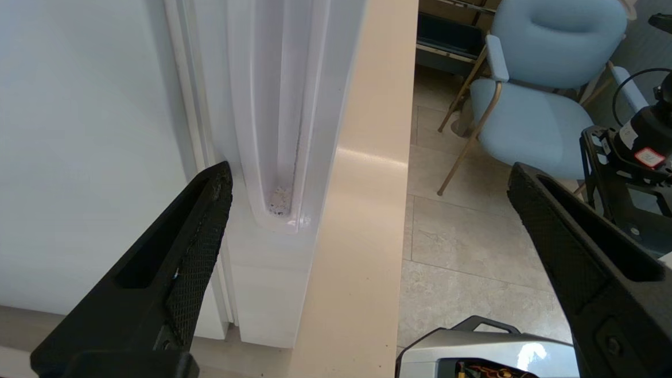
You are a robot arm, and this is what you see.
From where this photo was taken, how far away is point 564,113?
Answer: 1514 mm
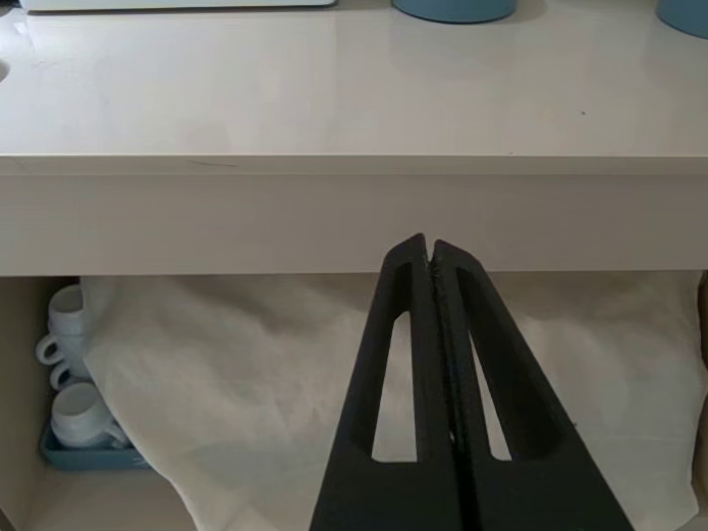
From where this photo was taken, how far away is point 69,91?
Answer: 486 mm
